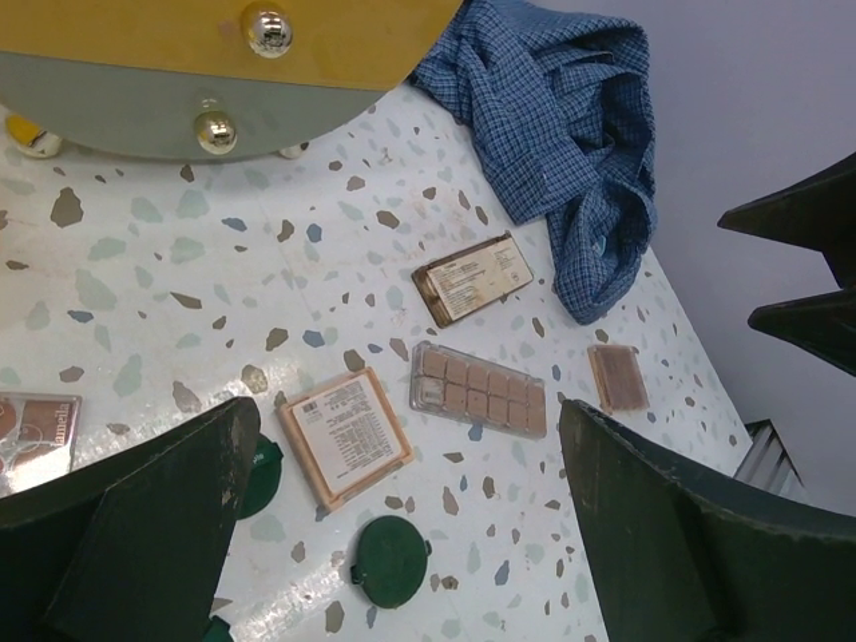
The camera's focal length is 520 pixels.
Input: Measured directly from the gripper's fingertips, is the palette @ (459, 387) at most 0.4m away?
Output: yes
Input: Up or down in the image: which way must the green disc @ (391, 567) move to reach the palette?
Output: up
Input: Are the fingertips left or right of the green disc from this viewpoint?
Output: right
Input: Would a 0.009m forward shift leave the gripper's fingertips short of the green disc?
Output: yes
